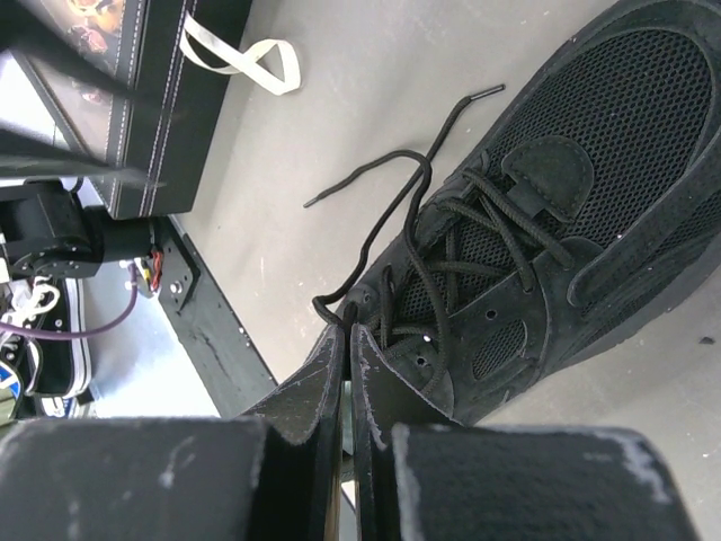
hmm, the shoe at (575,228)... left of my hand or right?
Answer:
right
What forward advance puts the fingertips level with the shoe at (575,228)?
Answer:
0.9 inches
